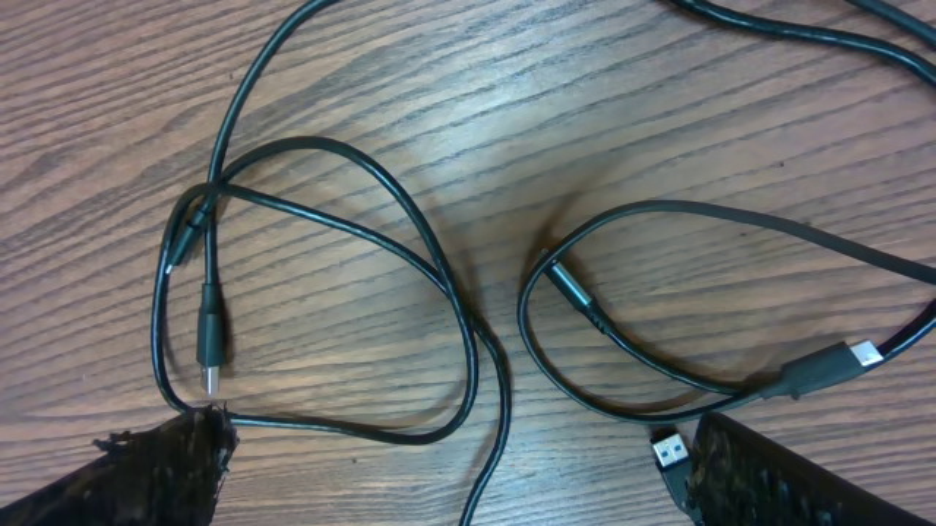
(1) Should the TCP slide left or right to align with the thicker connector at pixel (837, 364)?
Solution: For the thicker connector at pixel (837, 364), it's right.
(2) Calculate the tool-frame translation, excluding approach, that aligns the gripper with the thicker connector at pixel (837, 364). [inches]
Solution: To line the gripper up with the thicker connector at pixel (837, 364) in its own frame, it should move 5.3 inches to the right and 1.3 inches down.
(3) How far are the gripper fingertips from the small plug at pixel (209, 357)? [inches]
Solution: Around 6.4 inches to the small plug at pixel (209, 357).
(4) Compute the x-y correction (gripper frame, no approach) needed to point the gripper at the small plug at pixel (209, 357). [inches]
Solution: To center the small plug at pixel (209, 357) on the tool axis, the gripper moves 4.5 inches to the left and 2.2 inches down.
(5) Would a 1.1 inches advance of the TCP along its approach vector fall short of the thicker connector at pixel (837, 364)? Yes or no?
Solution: yes
